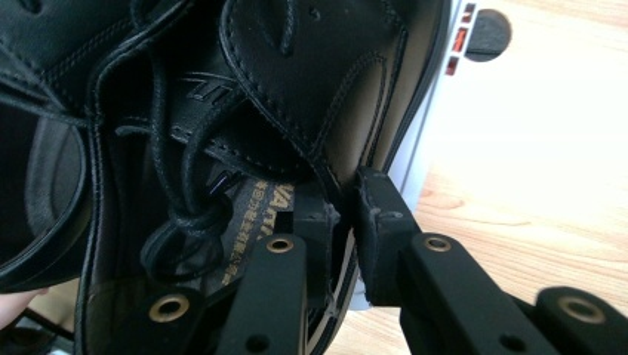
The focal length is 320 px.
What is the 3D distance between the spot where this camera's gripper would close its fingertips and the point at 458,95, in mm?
265

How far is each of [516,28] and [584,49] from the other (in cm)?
6.1

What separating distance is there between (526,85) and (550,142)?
60 mm

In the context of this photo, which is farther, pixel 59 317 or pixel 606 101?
pixel 59 317

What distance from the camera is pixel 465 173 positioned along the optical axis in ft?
1.080

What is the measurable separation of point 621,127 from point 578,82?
0.184 feet

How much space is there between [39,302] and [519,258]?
67.0 cm

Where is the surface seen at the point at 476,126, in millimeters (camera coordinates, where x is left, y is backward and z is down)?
(-163, -321, -51)

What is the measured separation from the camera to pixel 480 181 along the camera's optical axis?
0.326 meters

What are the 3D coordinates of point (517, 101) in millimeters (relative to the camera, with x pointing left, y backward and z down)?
(-198, -310, -74)

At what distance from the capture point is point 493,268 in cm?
32.8

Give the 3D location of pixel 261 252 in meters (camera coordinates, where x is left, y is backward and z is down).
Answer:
(0.012, -0.074, 0.017)

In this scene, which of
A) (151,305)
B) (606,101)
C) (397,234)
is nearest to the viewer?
(151,305)

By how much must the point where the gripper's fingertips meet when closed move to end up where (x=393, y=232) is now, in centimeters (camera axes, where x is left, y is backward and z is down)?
(-1.2, 3.0, 0.8)

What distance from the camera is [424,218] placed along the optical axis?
0.343 m

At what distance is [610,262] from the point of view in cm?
30.2

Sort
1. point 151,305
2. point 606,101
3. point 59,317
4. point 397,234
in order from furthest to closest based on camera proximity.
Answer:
point 59,317 → point 606,101 → point 397,234 → point 151,305

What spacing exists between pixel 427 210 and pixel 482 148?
8.3 cm

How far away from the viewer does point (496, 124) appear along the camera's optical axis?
0.317 metres

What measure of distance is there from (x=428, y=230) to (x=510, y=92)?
0.158m

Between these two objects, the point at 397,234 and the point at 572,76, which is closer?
the point at 397,234

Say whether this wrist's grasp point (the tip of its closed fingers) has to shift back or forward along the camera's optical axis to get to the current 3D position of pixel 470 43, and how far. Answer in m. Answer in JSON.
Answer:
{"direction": "forward", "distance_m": 0.201}

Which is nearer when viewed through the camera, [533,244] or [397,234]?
[397,234]

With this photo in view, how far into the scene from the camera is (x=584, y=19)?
29.0 centimetres

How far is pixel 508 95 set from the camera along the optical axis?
31.1cm

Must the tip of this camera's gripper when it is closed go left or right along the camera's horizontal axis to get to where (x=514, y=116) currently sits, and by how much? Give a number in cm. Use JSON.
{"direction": "right", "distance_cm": 18.7}

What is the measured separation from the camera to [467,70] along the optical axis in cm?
31.7
